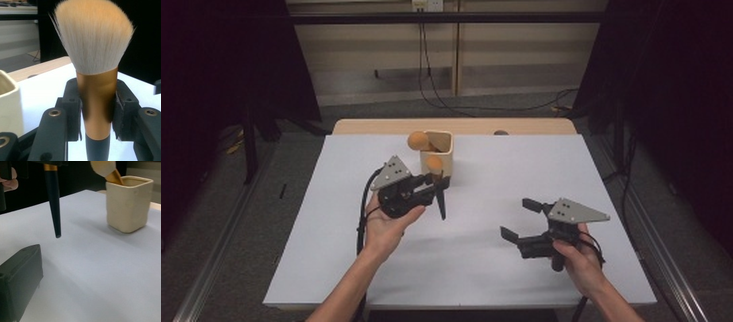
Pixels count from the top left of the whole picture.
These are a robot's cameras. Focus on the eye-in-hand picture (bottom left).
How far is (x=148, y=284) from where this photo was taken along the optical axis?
0.708ft

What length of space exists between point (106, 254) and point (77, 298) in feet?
0.35

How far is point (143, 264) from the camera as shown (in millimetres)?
251

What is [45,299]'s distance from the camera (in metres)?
0.22

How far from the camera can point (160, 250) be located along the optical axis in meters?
0.27

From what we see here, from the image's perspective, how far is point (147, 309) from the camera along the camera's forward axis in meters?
0.18

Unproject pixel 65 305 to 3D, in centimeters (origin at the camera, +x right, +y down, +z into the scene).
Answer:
(-2.1, 8.9, 20.7)

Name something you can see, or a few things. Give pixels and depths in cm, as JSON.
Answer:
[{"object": "worktop", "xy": [111, 261], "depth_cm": 26.6}]

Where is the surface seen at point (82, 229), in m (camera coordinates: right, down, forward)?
(0.005, -0.030, 0.374)

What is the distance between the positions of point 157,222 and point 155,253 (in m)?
0.13

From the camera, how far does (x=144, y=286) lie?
214 millimetres

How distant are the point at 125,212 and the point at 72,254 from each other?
14.1 cm

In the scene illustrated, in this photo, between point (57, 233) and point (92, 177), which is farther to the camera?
point (92, 177)

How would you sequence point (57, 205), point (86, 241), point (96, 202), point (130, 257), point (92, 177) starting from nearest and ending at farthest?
1. point (57, 205)
2. point (130, 257)
3. point (86, 241)
4. point (96, 202)
5. point (92, 177)

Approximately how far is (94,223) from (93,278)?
189mm

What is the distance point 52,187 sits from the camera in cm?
20.3

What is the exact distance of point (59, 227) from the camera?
224mm

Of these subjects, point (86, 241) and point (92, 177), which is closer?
point (86, 241)
